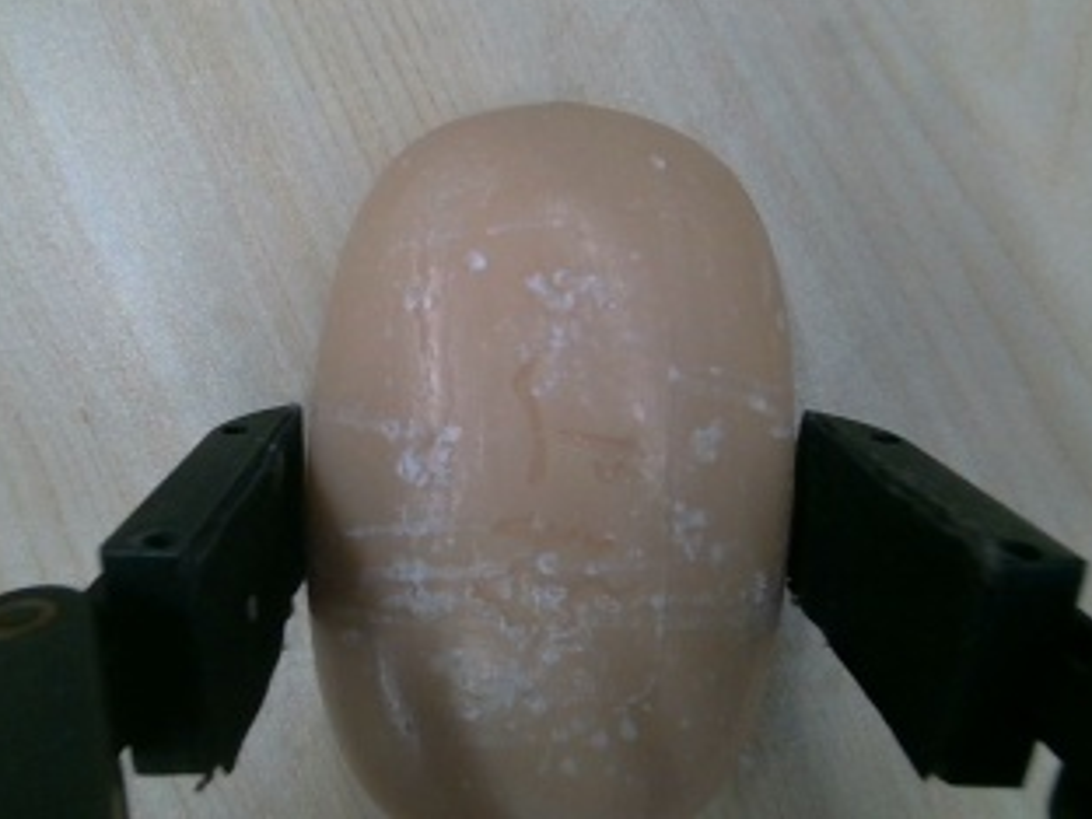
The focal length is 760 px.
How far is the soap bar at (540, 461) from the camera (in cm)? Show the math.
True size ~ 5.0 cm
Edge pixels: (309, 461), (789, 461)
Apparent size = 789 - 309 = 480 px
Distance from the camera = focal length * true size / apparent size = 760 * 5.0 / 480 = 7.9 cm
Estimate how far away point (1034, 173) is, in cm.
10.7
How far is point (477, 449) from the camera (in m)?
0.072
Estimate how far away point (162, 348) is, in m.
0.108
